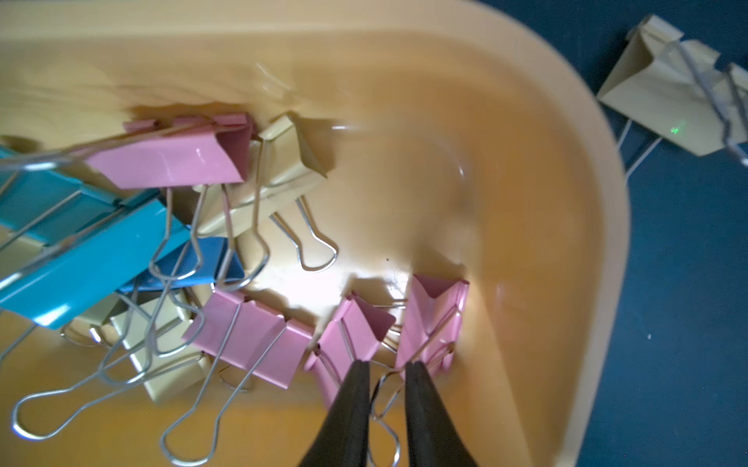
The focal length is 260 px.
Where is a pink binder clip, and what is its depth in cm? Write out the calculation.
Location: (432, 325)
Opposite edges: (404, 319), (460, 330)
Size in the image = √((460 - 404)² + (330 - 319)²) = 57 px
Real size ≈ 2.7 cm
Depth = focal length × real size / size in the image = 260 × 2.7 / 57 = 12.3 cm
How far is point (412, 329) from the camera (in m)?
0.125
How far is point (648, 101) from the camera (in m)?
0.104
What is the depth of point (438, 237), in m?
0.125
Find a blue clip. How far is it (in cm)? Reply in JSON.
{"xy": [214, 245], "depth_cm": 11.5}
